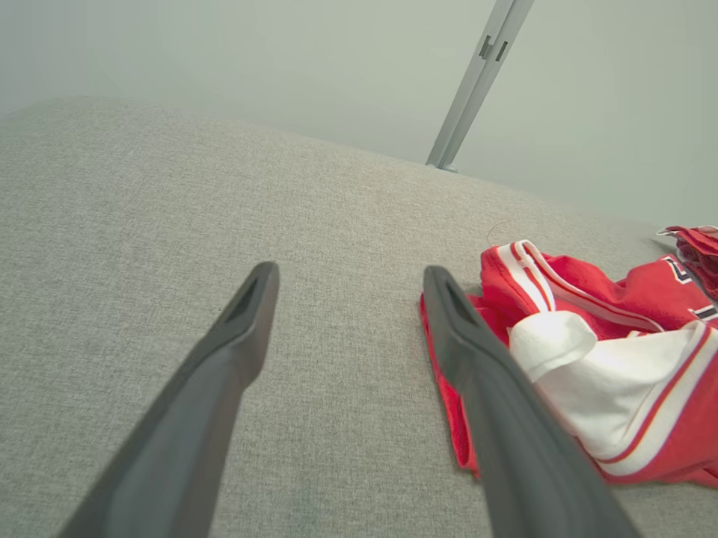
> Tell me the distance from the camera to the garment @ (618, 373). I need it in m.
Around 0.179 meters
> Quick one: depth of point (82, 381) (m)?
Around 0.166 meters
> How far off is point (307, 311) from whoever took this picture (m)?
Around 0.231 meters
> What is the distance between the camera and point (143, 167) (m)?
Around 0.287 meters
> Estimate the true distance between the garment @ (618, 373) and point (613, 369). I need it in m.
Around 0.003 meters
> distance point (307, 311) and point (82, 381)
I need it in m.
Around 0.122 meters
